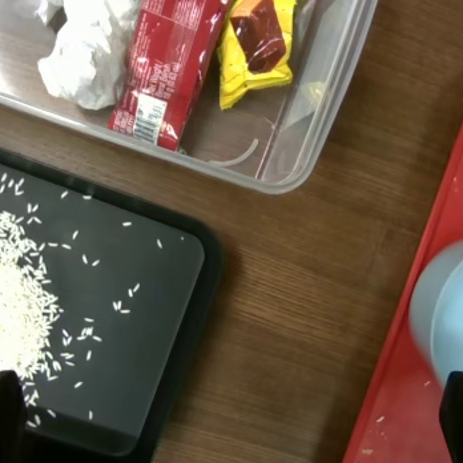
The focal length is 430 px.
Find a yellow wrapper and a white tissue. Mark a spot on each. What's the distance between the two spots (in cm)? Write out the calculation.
Yellow wrapper: at (254, 71), depth ≈ 27.4 cm
White tissue: at (83, 71), depth ≈ 24.0 cm
Offset across the image ≈ 9.8 cm
Depth offset = 27.4 - 24.0 = 3.4 cm
Total distance = √(offset across the image² + depth offset²) = √(9.8² + 3.4²) = 10.4 cm
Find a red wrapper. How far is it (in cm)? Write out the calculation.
Location: (180, 24)
Edge pixels: (130, 52), (203, 76)
Apparent size = √((203 - 130)² + (76 - 52)²) = 77 px
Real size ≈ 4.5 cm
Distance = focal length × real size / apparent size = 430 × 4.5 / 77 = 25.1 cm
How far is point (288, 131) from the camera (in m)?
0.28
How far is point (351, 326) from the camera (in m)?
0.32
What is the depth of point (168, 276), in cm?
29.7
